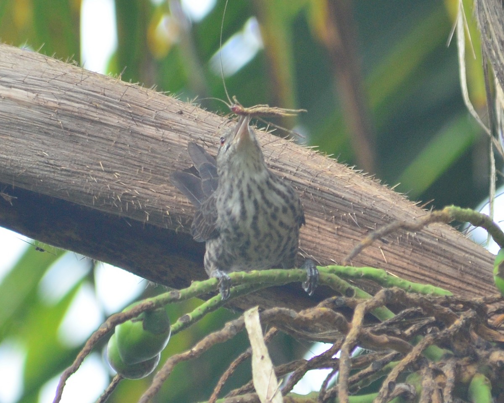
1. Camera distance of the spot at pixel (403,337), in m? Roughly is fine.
~0.52 m
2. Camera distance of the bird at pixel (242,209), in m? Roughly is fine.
~0.73 m
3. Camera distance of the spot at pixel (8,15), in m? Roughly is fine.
~0.73 m
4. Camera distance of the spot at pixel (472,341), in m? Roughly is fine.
~0.52 m
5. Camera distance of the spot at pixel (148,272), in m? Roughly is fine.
~0.61 m
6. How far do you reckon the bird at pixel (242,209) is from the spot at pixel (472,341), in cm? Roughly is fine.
~25 cm
